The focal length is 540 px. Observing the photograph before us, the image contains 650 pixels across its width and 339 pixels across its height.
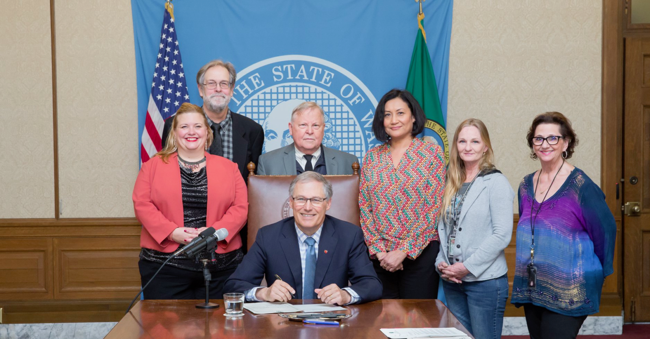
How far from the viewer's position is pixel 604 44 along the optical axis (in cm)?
435

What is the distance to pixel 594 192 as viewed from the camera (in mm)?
2338

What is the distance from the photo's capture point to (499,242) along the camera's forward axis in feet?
8.47

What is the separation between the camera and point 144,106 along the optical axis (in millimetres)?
4188

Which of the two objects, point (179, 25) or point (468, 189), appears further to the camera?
point (179, 25)

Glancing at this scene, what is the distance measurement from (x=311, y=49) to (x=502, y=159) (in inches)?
71.6

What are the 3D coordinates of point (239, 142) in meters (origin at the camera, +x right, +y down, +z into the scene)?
(-0.52, -0.16, 3.27)

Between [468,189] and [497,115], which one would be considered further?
[497,115]

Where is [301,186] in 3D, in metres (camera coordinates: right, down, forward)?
(-0.11, 0.08, 2.44)

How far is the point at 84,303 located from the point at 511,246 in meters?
3.48

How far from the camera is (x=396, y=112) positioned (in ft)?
9.66

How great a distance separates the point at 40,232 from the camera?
4.26 m

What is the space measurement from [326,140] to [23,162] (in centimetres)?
242

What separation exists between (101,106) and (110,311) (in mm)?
1646

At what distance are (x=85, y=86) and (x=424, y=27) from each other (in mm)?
2746

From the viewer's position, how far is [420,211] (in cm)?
281

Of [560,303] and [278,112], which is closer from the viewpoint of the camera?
[560,303]

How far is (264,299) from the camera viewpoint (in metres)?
2.19

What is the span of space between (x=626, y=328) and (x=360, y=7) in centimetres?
347

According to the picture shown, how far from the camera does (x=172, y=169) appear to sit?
279 cm

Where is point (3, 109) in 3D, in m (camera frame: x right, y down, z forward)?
(-2.55, -0.48, 4.24)
